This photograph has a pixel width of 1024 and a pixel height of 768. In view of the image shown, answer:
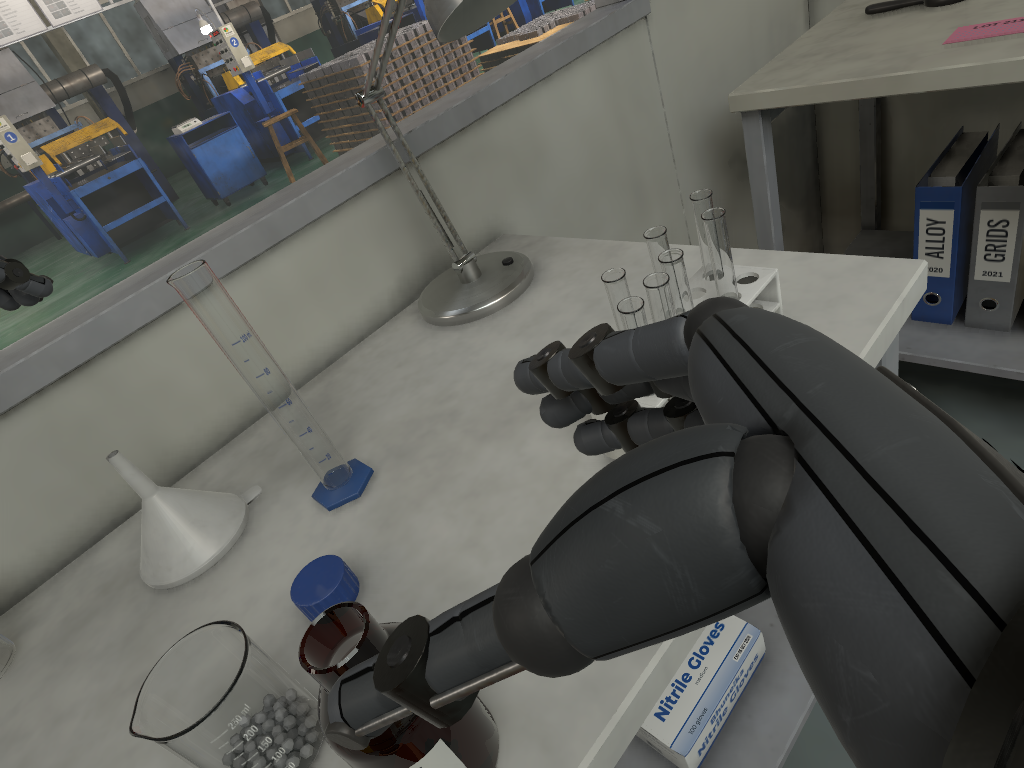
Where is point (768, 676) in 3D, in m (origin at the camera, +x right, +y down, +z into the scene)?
(0.378, 0.431, 0.903)

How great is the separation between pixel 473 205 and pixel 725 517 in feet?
3.068

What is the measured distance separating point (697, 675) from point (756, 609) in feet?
0.588

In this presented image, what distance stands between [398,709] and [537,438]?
18.18 inches

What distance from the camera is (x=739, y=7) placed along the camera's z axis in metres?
1.326

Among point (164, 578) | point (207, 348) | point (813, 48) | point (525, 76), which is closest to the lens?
point (164, 578)

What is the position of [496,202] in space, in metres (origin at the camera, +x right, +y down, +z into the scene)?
(-0.025, -0.293, 0.988)

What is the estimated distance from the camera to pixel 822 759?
3.250 ft

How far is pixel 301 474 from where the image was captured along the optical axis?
65.4cm

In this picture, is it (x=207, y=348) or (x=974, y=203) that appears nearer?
(x=207, y=348)

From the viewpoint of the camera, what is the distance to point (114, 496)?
70.2 centimetres

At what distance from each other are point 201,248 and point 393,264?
0.253 metres

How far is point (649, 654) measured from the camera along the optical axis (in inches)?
14.70

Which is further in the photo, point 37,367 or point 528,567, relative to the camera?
point 37,367

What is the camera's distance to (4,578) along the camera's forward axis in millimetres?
647

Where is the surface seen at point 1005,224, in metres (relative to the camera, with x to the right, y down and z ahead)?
(0.917, -0.296, 1.138)

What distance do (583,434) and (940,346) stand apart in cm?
140.9

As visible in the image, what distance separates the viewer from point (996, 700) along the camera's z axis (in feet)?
0.146

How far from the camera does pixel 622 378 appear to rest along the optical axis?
0.470 feet

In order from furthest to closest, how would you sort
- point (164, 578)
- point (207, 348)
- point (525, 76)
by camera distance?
point (525, 76) > point (207, 348) > point (164, 578)

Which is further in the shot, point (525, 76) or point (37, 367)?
point (525, 76)

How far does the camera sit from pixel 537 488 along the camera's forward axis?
0.517 metres

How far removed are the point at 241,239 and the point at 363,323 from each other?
0.657 ft
